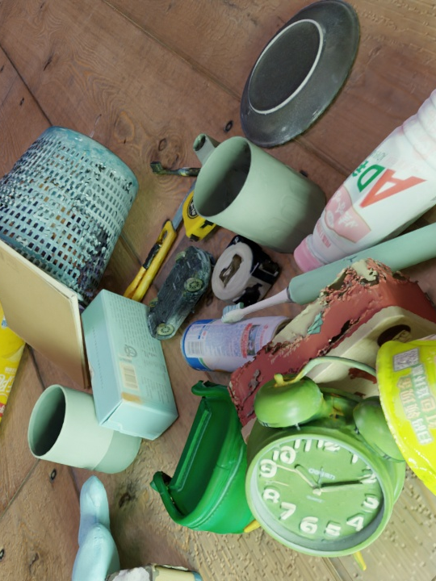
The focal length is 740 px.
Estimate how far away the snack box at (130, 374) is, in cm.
84.2
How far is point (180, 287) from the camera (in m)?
0.819
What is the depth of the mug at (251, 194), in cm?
73.3
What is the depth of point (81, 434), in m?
0.800
